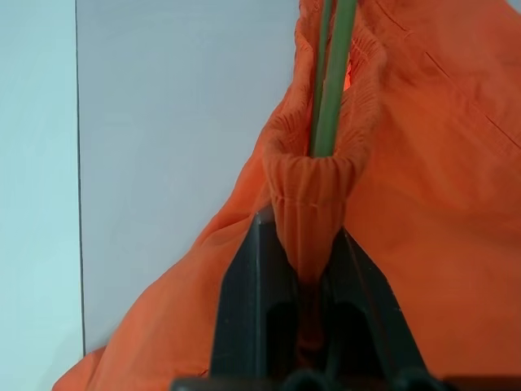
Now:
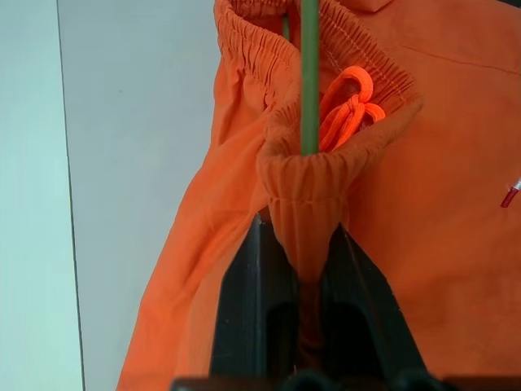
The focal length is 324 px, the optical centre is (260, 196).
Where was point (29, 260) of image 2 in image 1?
[28, 169]
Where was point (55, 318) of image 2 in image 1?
[54, 231]
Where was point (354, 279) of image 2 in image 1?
on the gripper
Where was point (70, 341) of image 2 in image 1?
[69, 255]
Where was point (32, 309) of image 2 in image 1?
[28, 219]
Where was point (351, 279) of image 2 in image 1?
on the gripper
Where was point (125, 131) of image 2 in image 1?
[148, 45]
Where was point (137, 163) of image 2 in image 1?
[159, 81]
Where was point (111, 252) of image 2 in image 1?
[120, 171]
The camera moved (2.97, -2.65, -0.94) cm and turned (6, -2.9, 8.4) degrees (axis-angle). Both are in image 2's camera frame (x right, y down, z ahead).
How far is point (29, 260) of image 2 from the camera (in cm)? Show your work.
Match in image 1: (28, 169)
Lens distortion: small
Without the rotation = (28, 169) rotated by (-6, 2.9, -8.4) degrees = (53, 235)
Disparity in y = 235 − 260 = -25 px
Pixels from centre = 235 − 196 = 39 px
Depth = (focal length × move down − pixels from centre × move ahead) / disparity = (324 × (-2.65) − 39 × (-0.94)) / (-25) = (-858.6 − (-36.66)) / (-25) = -821.94 / (-25) = 32.9 cm
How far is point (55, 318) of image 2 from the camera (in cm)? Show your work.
Match in image 1: (54, 231)
Lens distortion: small
Without the rotation = (54, 231) rotated by (-6, 2.9, -8.4) degrees = (82, 293)
Disparity in x = 82 − 55 = 27 px
Pixels from centre = 82 − 260 = -178 px
Depth = (focal length × move right − pixels from centre × move ahead) / disparity = (324 × 2.97 − (-178) × (-0.94)) / 27 = (962.28 − 167.32) / 27 = 794.96 / 27 = 29.4 cm
